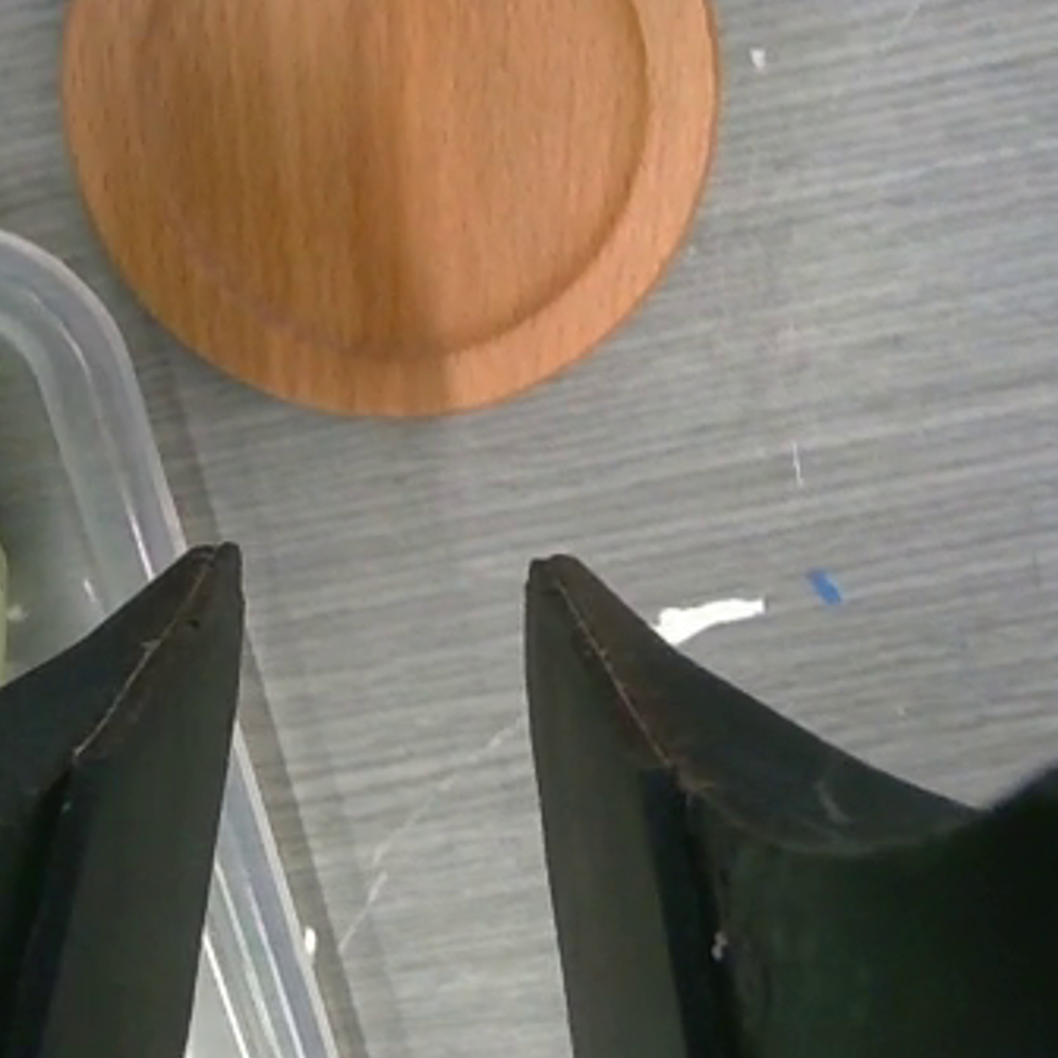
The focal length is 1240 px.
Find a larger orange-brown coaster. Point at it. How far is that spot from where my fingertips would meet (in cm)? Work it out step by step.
Where the fingertips would meet: pixel (380, 578), depth: about 14.9 cm
Larger orange-brown coaster: pixel (392, 39), depth: about 16.6 cm
Ahead = object depth - fingertip depth = 16.6 - 14.9 = 1.7 cm
Right of the fingertips: about 0.1 cm
Down from the fingertips: about -7.0 cm
Straight-line distance = sqrt(ahead^2 + right^2 + down^2) = sqrt(1.7^2 + 0.1^2 + (-7.0)^2) = 7.2 cm
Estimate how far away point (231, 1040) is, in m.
0.238
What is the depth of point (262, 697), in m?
0.210
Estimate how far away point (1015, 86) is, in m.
0.173
